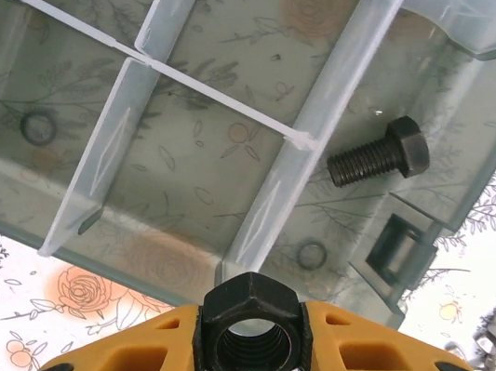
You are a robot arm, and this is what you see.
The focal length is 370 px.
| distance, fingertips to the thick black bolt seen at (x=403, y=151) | 10 centimeters |
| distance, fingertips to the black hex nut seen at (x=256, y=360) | 1 centimeter |
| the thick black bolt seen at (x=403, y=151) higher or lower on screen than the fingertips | higher |
